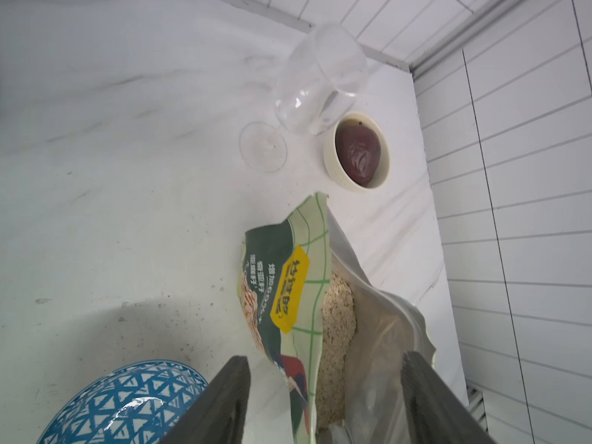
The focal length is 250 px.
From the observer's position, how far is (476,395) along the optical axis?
523mm

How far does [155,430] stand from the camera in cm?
20.4

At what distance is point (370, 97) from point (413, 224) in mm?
251

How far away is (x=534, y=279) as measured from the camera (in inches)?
16.94

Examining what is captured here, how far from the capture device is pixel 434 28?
1.562 ft

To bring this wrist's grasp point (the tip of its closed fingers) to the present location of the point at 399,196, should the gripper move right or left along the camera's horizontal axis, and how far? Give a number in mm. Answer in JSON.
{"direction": "right", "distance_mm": 199}

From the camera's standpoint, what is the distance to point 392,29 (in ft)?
1.556

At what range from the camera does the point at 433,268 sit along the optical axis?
51.5cm

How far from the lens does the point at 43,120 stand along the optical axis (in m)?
0.240

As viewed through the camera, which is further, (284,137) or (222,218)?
(284,137)

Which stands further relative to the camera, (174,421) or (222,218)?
(222,218)

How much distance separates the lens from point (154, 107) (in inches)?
11.25

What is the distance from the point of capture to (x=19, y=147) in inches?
9.07

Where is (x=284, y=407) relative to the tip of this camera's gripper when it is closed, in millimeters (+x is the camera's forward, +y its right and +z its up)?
(220, -20, -169)

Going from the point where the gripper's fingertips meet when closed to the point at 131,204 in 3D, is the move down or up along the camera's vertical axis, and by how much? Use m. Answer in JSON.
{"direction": "up", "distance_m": 0.067}

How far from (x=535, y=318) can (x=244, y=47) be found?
65.4 centimetres

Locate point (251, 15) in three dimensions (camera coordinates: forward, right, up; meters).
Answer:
(0.363, -0.063, 0.279)

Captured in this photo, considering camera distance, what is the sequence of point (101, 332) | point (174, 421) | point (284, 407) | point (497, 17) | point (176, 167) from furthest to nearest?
1. point (497, 17)
2. point (284, 407)
3. point (176, 167)
4. point (101, 332)
5. point (174, 421)

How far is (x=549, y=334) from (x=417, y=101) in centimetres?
51.8

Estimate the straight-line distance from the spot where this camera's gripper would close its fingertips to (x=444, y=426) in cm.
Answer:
4.7

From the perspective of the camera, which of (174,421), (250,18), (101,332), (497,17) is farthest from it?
(497,17)

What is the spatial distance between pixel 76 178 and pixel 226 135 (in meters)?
0.154

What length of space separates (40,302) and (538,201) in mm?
686

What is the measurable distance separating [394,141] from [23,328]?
0.563 meters

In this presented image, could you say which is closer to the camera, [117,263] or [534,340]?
[117,263]

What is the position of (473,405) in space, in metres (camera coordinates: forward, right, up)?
(0.516, 0.387, -0.374)

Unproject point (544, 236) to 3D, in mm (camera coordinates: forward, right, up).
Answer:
(414, 443, -25)
